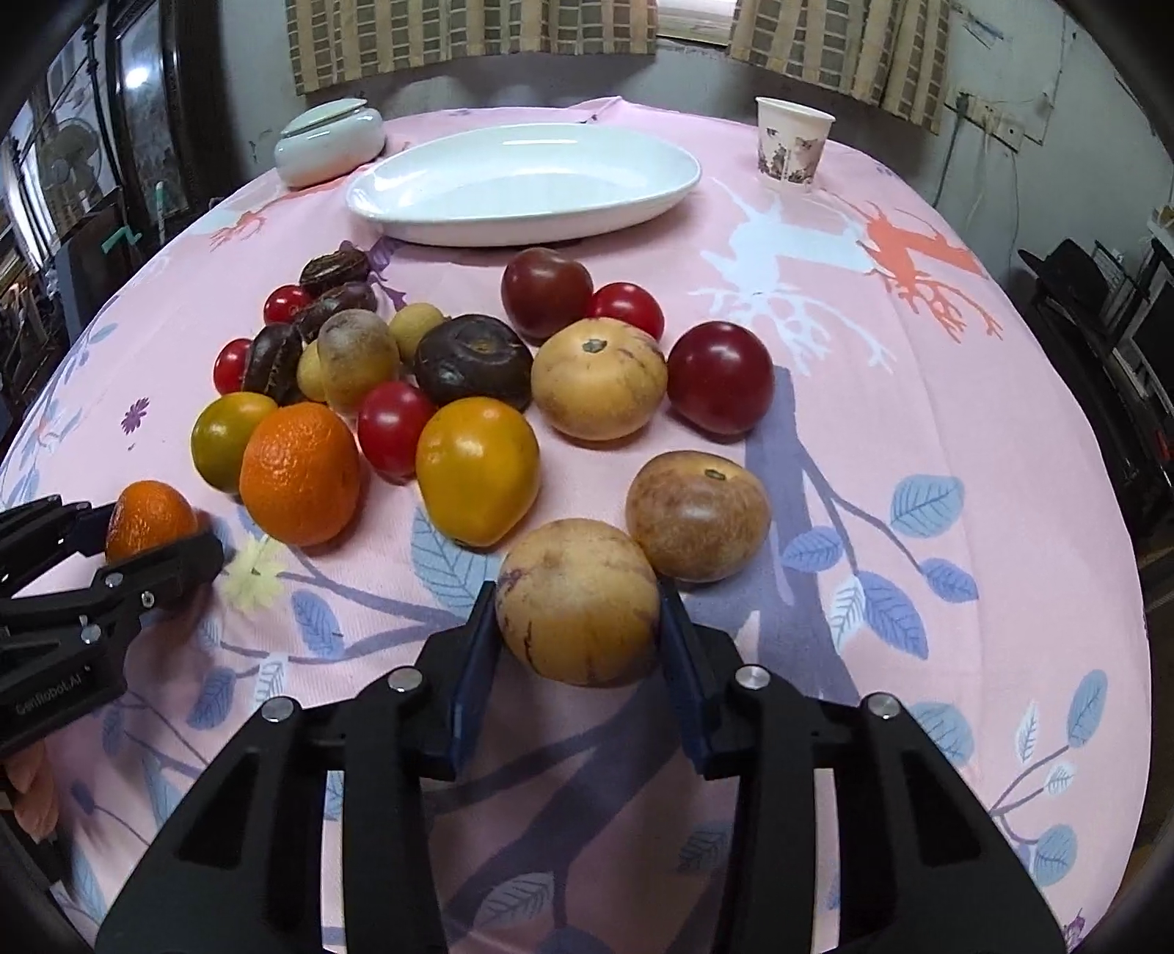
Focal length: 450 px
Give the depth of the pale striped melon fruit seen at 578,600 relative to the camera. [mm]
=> 96 mm
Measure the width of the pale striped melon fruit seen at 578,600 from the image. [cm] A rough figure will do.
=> 4 cm
